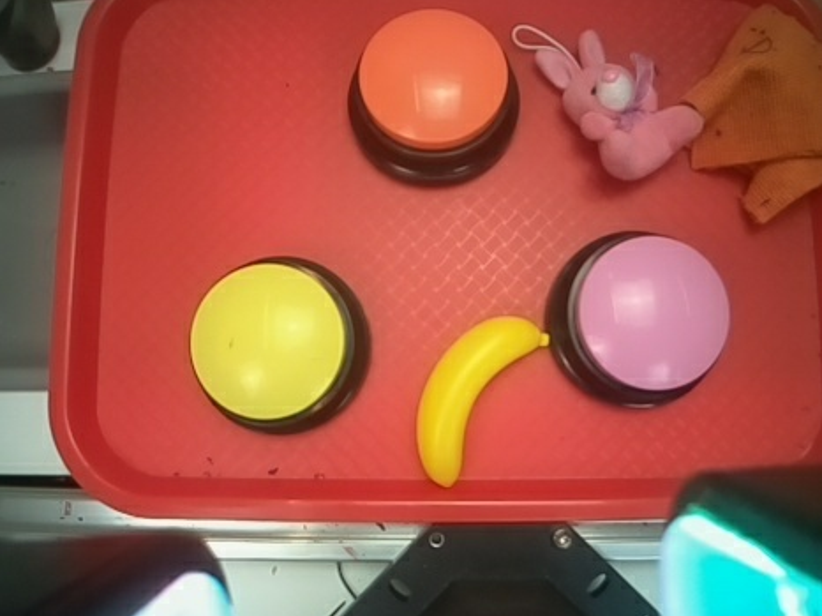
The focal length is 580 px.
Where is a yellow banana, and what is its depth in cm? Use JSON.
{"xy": [464, 399], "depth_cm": 27.8}
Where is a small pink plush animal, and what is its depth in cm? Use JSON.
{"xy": [612, 103], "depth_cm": 27.1}
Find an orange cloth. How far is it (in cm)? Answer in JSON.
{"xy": [780, 103], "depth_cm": 26.5}
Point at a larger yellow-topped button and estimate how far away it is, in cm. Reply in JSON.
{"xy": [270, 341], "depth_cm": 25.9}
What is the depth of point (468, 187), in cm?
30.3
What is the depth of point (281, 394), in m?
0.260
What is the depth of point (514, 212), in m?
0.303
